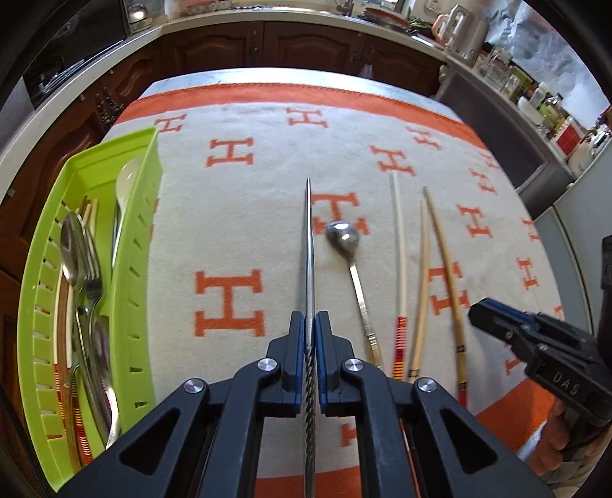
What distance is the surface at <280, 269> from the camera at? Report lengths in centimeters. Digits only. 16.2
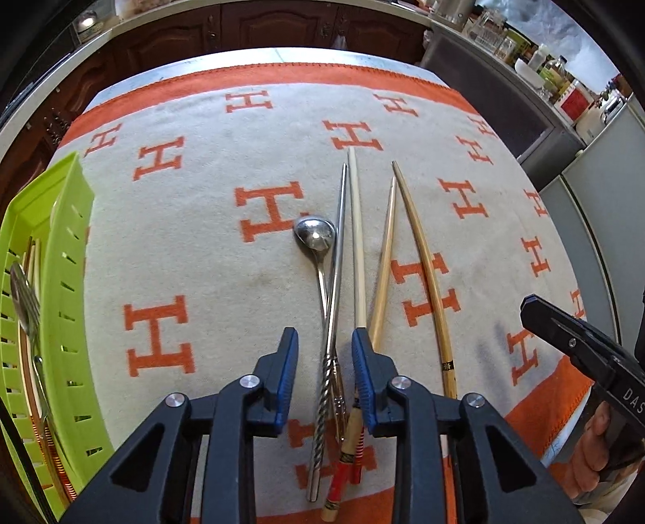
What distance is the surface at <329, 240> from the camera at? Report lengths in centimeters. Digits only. 15.3
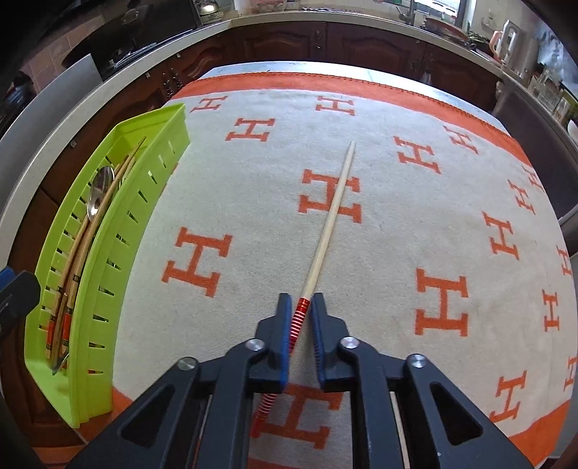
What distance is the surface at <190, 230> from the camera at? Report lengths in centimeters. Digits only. 15.4
